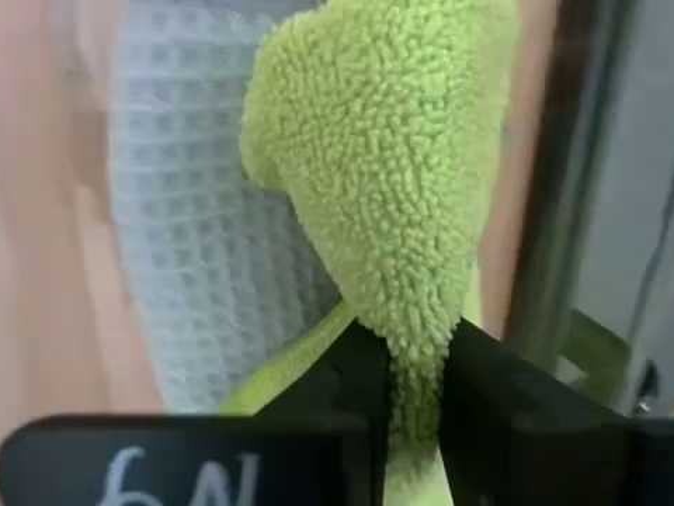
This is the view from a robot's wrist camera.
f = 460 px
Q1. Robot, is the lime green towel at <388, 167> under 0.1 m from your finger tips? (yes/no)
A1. yes

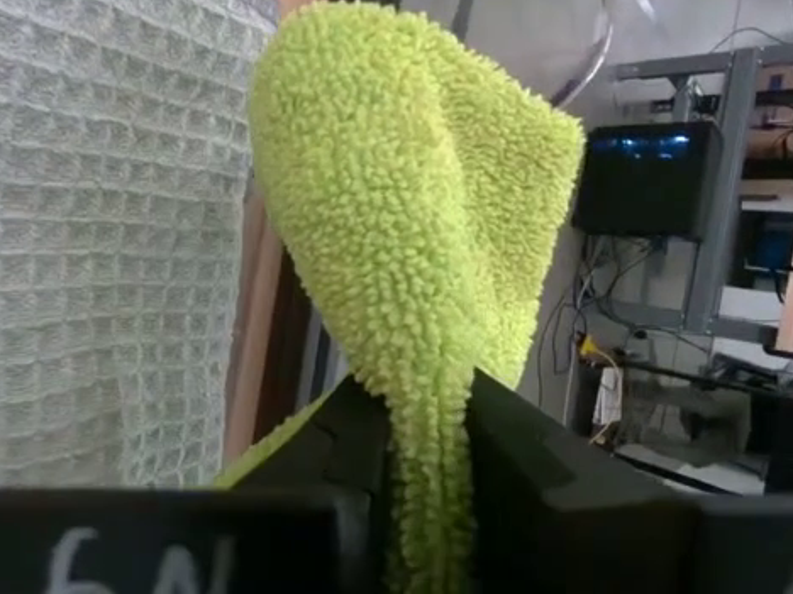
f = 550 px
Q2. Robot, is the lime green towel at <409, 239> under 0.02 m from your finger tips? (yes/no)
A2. no

